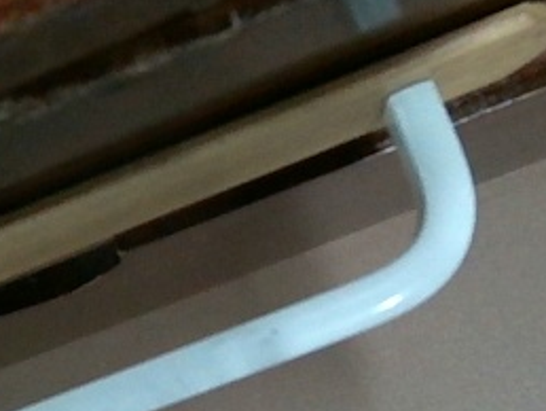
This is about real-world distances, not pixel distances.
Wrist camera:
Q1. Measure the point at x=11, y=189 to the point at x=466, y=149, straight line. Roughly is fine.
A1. ~5 in

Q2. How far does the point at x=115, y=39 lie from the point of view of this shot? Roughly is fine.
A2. It's 3 in away.

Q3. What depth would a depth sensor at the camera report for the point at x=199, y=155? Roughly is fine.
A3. Estimated at 5 in.

